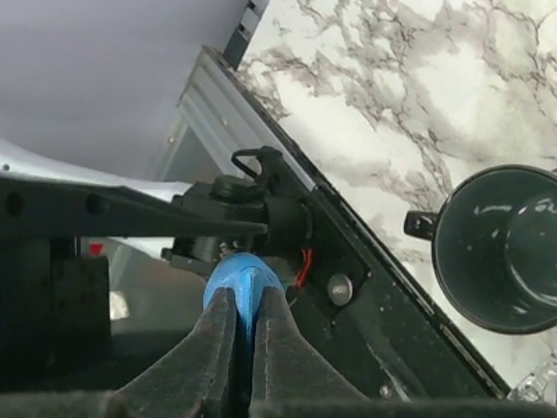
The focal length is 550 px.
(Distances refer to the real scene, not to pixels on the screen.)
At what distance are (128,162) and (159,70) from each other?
0.485 feet

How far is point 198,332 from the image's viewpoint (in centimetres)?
10.7

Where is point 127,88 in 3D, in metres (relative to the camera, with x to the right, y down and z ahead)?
(-0.193, -0.154, 0.702)

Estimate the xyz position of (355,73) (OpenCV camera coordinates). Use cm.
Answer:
(7.3, -12.9, 52.3)

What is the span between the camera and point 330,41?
55.0 centimetres

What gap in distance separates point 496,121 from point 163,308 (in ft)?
1.732

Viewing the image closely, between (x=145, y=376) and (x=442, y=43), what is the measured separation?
1.415 ft

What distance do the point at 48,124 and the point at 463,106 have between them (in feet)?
1.640

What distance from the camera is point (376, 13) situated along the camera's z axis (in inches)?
19.92

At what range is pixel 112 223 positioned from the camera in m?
0.205

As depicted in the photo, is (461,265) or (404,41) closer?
(461,265)

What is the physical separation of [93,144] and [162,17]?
0.639 ft

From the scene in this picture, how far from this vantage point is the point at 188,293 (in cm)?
72.4

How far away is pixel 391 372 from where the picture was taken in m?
0.476

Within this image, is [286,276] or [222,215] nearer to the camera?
[222,215]

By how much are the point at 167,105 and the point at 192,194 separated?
13.06 inches

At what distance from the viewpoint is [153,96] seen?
73.1cm

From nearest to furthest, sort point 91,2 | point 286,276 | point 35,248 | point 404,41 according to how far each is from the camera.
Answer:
point 35,248, point 404,41, point 286,276, point 91,2

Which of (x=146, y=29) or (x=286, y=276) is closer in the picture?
(x=286, y=276)

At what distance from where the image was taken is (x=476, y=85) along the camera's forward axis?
428 mm

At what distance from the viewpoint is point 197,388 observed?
0.260 feet

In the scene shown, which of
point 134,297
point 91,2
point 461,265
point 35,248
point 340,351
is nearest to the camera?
point 35,248

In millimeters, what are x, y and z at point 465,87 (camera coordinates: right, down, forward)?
(148, -96, 435)
